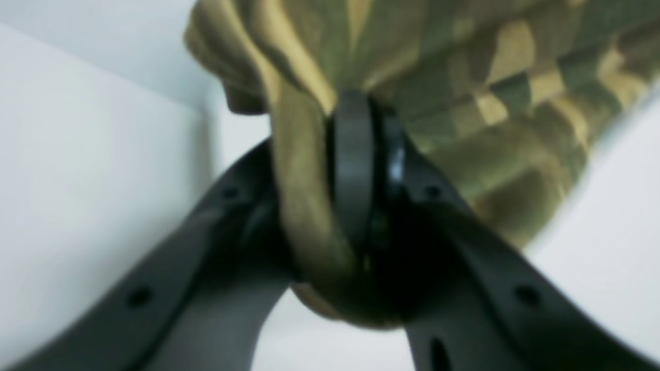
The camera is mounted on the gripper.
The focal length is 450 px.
[request] Judging from the image, how far is the spot at (659, 292) from the spot at (547, 260)?
(1) 39 mm
(2) 73 mm
(3) 20 mm
[reply] 2
[request] The spot at (543, 298) is how far from the camera?
(1) 62 mm
(2) 41 mm
(3) 18 mm
(4) 27 mm
[reply] 1
[request] quick check: the spot at (543, 303) or the spot at (571, 260) closer to cam?
(1) the spot at (543, 303)
(2) the spot at (571, 260)
[reply] 1
[request] Now find how far the spot at (543, 298) is from the spot at (570, 224).
(1) 196 mm
(2) 544 mm
(3) 326 mm
[reply] 3
[request] Estimate depth: the spot at (570, 224).
(1) 347 mm
(2) 695 mm
(3) 1390 mm
[reply] 1
